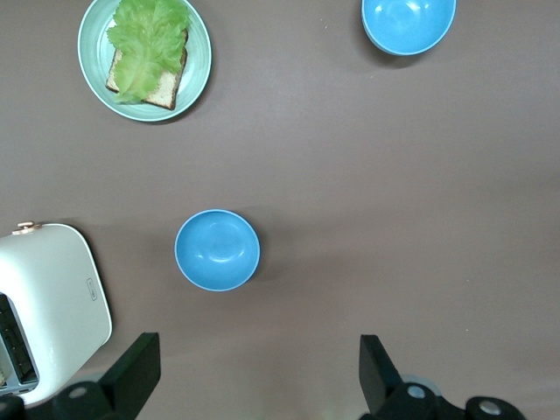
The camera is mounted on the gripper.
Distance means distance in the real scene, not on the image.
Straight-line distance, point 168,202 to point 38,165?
224 millimetres.

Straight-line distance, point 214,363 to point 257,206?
311 millimetres.

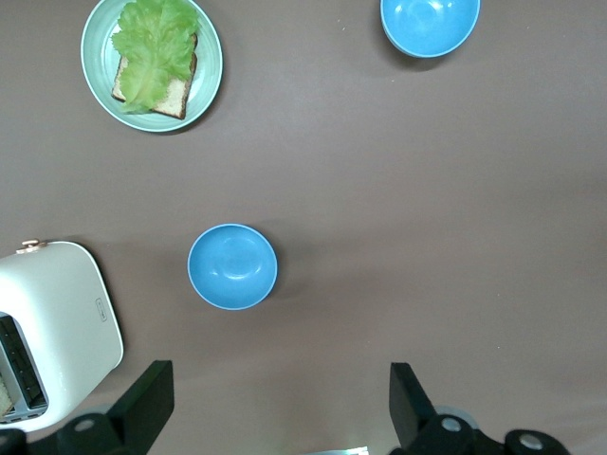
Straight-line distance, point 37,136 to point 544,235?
833 millimetres.

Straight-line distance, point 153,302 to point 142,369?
128 millimetres.

